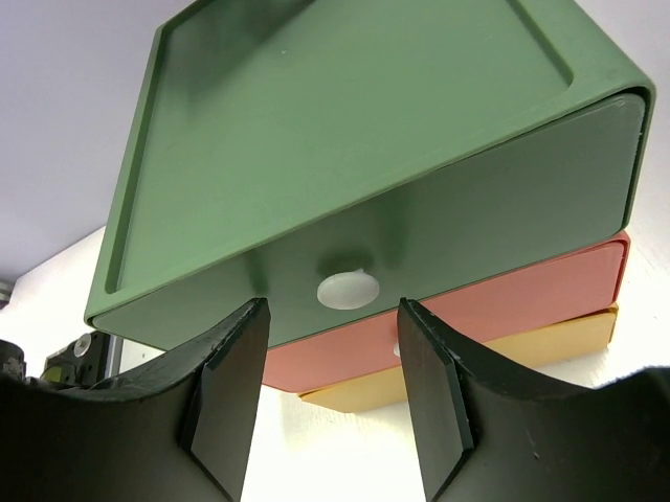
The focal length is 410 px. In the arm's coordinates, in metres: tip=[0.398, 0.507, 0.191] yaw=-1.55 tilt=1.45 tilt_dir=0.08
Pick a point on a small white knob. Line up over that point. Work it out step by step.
Small white knob: pixel (350, 290)
Going straight down, the gripper lands at: (331, 306)
Gap right in the picture ≈ 0.010 m
Gap up in the picture ≈ 0.002 m
Picture right, in the arm's axes = (cos(yaw), sin(yaw)) = (cos(-1.55), sin(-1.55)) = (0.021, -1.000)
Picture up, in the arm's axes = (-sin(yaw), cos(yaw)) = (1.000, 0.021)
Move = gap right · picture right + gap up · picture up = 0.010 · (0.021, -1.000) + 0.002 · (1.000, 0.021) = (0.002, -0.010) m
Goal = tip + move = (0.398, 0.507) + (0.002, -0.010) = (0.400, 0.497) m
Distance to move = √(0.002² + (-0.010)²) = 0.010 m
Already lined up (within 0.02 m)? 0.010 < 0.02, so yes
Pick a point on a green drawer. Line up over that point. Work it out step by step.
Green drawer: pixel (438, 146)
Going straight down, the gripper lands at: (331, 306)
Gap right in the picture ≈ 0.051 m
Gap up in the picture ≈ 0.022 m
Picture right, in the arm's axes = (cos(yaw), sin(yaw)) = (cos(-1.55), sin(-1.55)) = (0.021, -1.000)
Picture up, in the arm's axes = (-sin(yaw), cos(yaw)) = (1.000, 0.021)
Move = gap right · picture right + gap up · picture up = 0.051 · (0.021, -1.000) + 0.022 · (1.000, 0.021) = (0.023, -0.051) m
Goal = tip + move = (0.398, 0.507) + (0.023, -0.051) = (0.421, 0.456) m
Distance to move = √(0.023² + (-0.051)²) = 0.056 m
Already lined up (within 0.02 m)? 0.056 ≥ 0.02, so no
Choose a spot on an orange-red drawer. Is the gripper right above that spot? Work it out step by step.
Orange-red drawer: pixel (576, 284)
Going straight down, the gripper lands at: (331, 306)
Gap right in the picture ≈ 0.085 m
Gap up in the picture ≈ 0.019 m
Picture right, in the arm's axes = (cos(yaw), sin(yaw)) = (cos(-1.55), sin(-1.55)) = (0.021, -1.000)
Picture up, in the arm's axes = (-sin(yaw), cos(yaw)) = (1.000, 0.021)
Move = gap right · picture right + gap up · picture up = 0.085 · (0.021, -1.000) + 0.019 · (1.000, 0.021) = (0.021, -0.085) m
Goal = tip + move = (0.398, 0.507) + (0.021, -0.085) = (0.419, 0.422) m
Distance to move = √(0.021² + (-0.085)²) = 0.088 m
Lined up (within 0.02 m)? 0.088 ≥ 0.02, so no
